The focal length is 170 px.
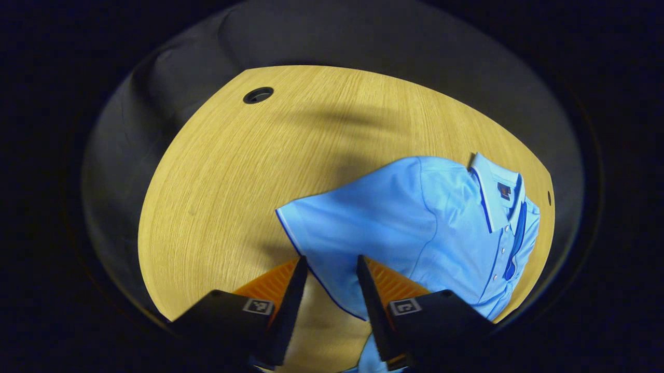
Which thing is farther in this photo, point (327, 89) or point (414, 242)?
point (327, 89)

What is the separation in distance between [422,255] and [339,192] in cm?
11.8

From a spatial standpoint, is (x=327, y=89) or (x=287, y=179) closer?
(x=287, y=179)

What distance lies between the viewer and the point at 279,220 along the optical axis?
15.7 centimetres

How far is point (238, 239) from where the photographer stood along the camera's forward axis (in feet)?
0.497

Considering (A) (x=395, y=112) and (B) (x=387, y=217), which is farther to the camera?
(A) (x=395, y=112)

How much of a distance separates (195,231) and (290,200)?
0.450ft

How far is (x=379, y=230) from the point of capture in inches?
6.04

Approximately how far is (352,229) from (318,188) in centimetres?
5.8

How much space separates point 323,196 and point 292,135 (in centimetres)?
9.7

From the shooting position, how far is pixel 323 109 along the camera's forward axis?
206 millimetres

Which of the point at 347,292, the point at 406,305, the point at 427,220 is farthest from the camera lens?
the point at 427,220

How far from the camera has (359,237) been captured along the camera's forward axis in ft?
0.498

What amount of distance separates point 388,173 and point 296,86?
22.6 centimetres

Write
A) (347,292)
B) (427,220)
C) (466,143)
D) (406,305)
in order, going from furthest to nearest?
(466,143) > (427,220) > (347,292) > (406,305)

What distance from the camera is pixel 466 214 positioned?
147 mm

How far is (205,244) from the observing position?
0.147 metres

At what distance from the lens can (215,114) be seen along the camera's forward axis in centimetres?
21.4

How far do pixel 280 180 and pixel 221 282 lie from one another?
15.9 cm

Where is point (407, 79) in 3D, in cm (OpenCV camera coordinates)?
(16.1, -26.6, 24.5)

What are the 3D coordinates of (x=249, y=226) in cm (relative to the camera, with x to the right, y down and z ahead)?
(-8.5, 4.3, 15.6)

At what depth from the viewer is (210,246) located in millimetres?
147

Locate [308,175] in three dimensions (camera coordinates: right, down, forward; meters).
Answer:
(-0.023, -0.018, 0.174)
